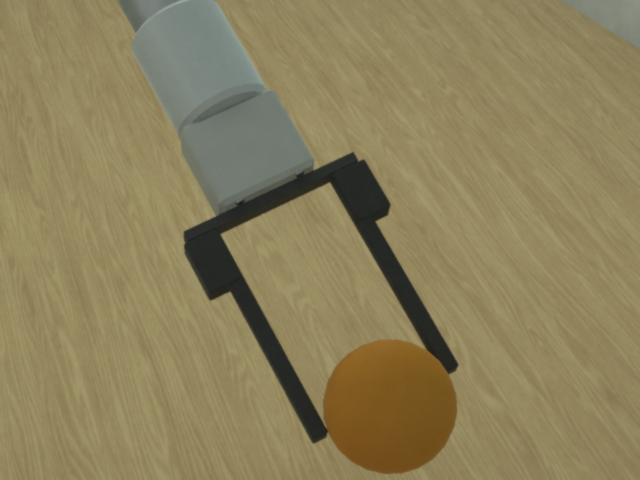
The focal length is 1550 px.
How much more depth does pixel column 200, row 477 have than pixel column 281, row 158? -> 1.55 meters
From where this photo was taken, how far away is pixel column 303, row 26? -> 3.84 meters
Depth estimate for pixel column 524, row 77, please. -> 3.64 meters
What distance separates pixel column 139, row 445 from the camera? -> 2.40 meters
